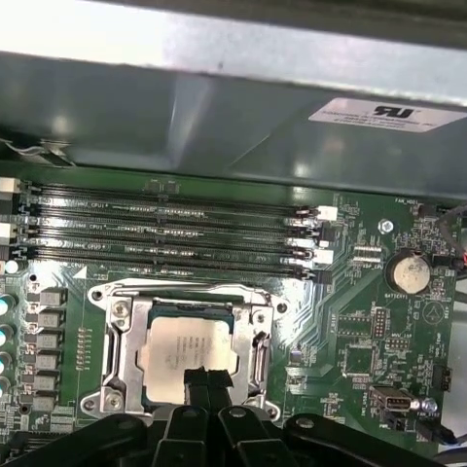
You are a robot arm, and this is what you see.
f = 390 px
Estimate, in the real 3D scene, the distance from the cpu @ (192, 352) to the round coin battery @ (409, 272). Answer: 12.1 cm
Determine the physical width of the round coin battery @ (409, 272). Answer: 2.4 cm
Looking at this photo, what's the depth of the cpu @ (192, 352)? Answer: 19.1 cm
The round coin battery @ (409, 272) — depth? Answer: 20.0 cm
